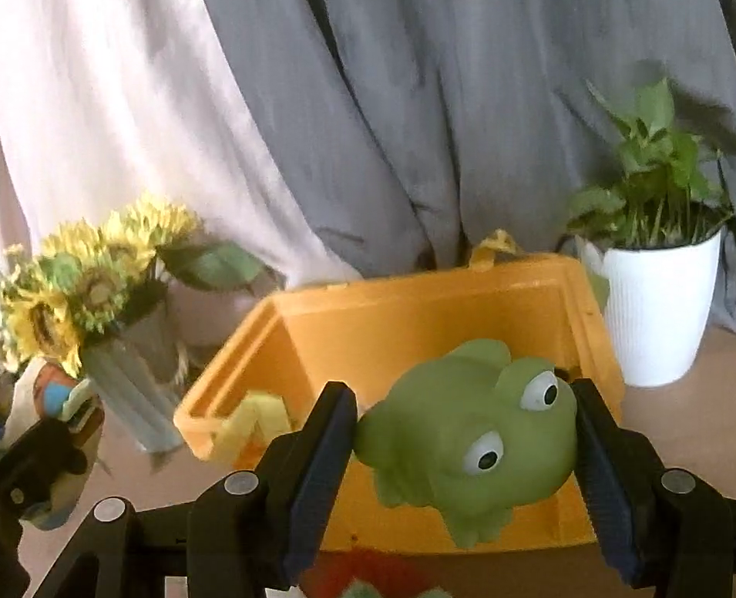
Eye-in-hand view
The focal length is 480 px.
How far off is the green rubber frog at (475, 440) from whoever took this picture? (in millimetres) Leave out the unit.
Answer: 86
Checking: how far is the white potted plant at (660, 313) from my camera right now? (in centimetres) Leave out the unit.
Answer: 34.2
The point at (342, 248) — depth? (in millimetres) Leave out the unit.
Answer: 618
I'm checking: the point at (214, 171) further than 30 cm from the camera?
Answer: Yes
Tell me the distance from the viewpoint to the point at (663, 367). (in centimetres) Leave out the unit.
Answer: 37.6
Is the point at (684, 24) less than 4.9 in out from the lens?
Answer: No
